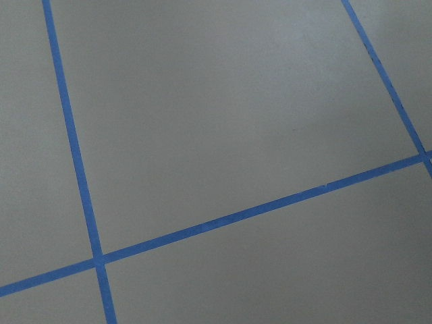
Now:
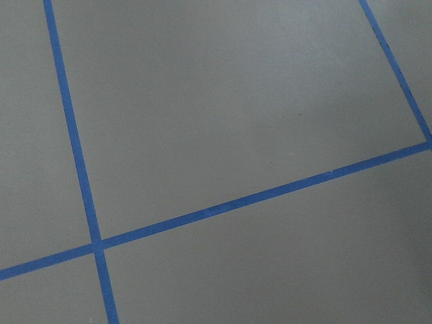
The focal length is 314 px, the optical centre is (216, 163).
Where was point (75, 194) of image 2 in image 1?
[77, 211]
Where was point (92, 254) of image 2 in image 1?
[94, 269]
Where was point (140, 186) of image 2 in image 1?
[140, 202]
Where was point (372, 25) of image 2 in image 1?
[363, 42]
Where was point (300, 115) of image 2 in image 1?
[294, 130]
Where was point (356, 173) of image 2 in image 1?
[350, 186]
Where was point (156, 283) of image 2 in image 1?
[156, 297]
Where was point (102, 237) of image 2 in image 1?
[104, 252]
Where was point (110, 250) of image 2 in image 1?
[111, 265]
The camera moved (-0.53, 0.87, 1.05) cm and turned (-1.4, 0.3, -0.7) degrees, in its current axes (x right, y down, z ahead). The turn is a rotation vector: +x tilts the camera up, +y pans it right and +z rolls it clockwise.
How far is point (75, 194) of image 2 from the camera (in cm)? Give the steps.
Same point in image 1: (77, 211)
Lens distortion: small
Without the rotation = (77, 211) rotated by (1.4, -0.3, 0.7) degrees = (75, 202)
Parallax in y = 202 - 194 = 8 px, too small to triangulate
Estimated depth ≈ 33.8 cm
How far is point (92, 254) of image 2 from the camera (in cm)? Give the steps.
Same point in image 1: (94, 269)
Lens distortion: small
Without the rotation = (94, 269) rotated by (1.4, -0.3, 0.7) degrees = (92, 259)
Parallax in y = 259 - 254 = 5 px, too small to triangulate
Estimated depth ≈ 32.3 cm
